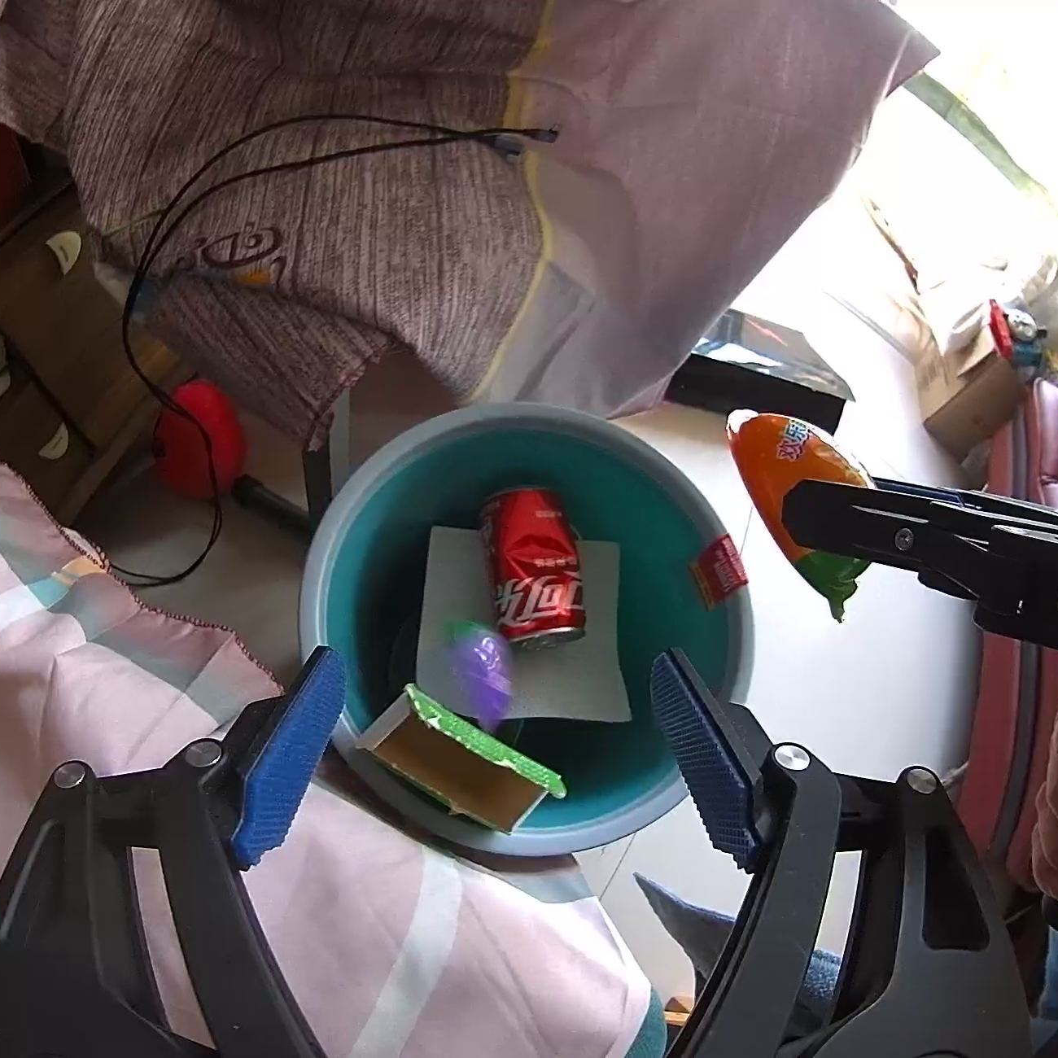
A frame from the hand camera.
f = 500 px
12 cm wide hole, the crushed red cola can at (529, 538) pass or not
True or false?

true

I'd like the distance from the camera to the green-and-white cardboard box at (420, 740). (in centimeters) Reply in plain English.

The depth is 16.5 cm.

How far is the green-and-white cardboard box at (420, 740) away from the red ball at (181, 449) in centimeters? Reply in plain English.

About 57.7 cm, straight-line.

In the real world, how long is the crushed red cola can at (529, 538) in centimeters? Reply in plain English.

I'd guess 9.8 cm.

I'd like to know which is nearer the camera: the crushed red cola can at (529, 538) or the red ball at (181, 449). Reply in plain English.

Should be the crushed red cola can.

